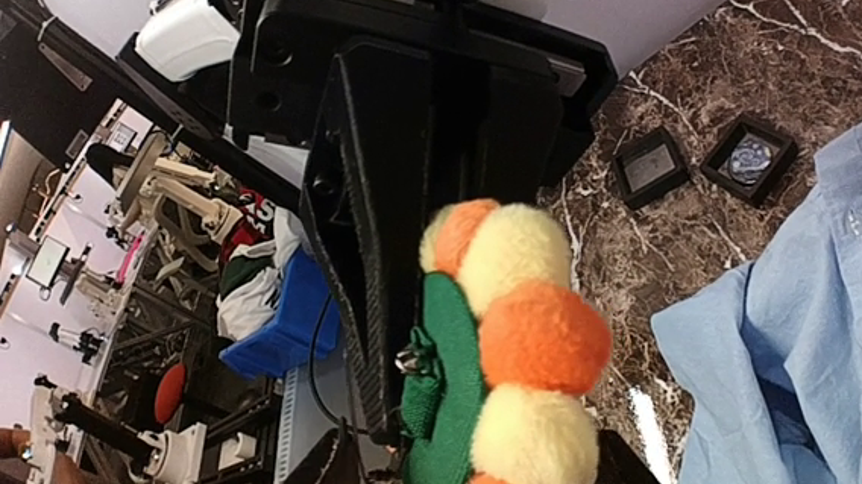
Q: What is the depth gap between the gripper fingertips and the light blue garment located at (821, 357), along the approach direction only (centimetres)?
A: 10.9
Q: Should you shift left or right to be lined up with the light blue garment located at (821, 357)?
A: right
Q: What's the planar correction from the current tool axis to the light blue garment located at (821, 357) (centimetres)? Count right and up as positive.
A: (19.3, -9.6)
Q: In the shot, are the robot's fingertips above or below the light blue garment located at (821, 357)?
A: below
